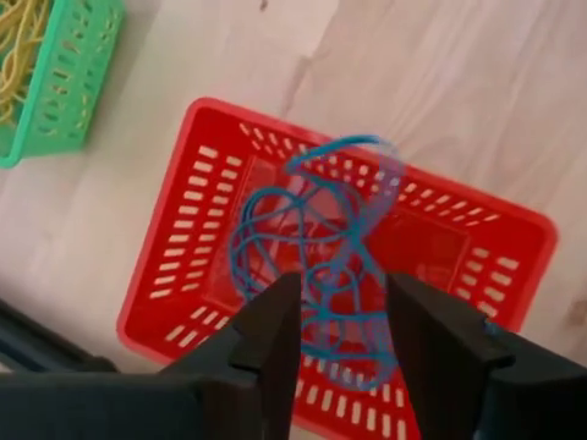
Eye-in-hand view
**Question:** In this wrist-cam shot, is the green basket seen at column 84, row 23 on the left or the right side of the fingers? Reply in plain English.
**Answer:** Horizontally, the green basket is offset from the gripper to the left.

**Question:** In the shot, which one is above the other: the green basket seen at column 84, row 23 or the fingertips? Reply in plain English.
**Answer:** In the shot, the green basket seen at column 84, row 23 is above the fingertips.

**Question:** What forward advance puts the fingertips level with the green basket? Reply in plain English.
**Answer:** For the fingertips to be even with the green basket, the arm must advance 11.9 centimetres.

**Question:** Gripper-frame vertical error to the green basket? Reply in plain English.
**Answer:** To line the gripper up with the green basket in its own frame, it must move 8.2 centimetres up.

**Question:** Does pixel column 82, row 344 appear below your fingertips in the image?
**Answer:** Yes.

